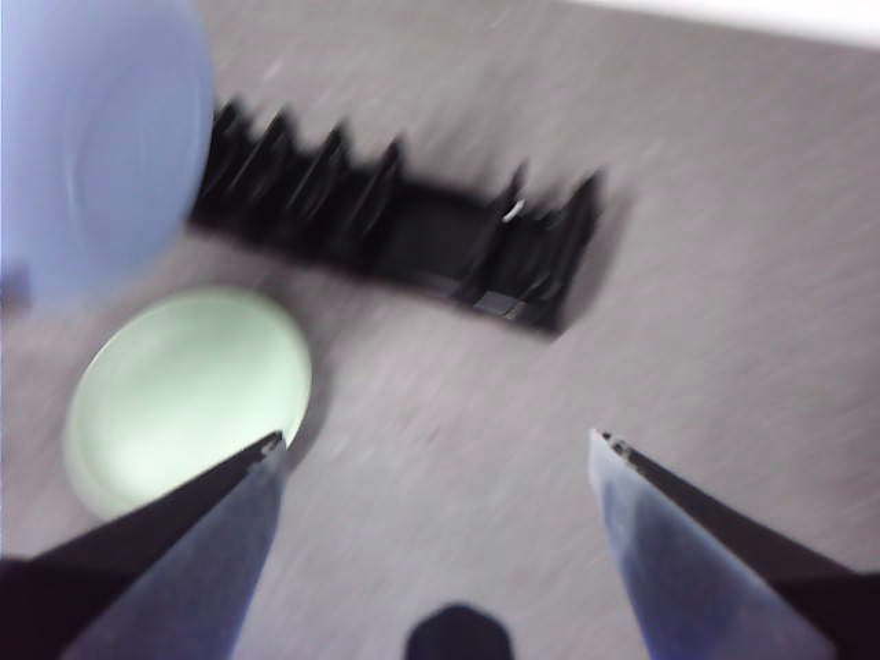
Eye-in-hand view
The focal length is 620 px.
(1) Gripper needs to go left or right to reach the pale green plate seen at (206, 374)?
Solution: Left.
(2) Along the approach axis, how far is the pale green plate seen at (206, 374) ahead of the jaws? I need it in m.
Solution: 0.366 m.
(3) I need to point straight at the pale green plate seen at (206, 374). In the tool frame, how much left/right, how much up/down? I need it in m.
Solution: Left: 0.208 m and down: 0.157 m.
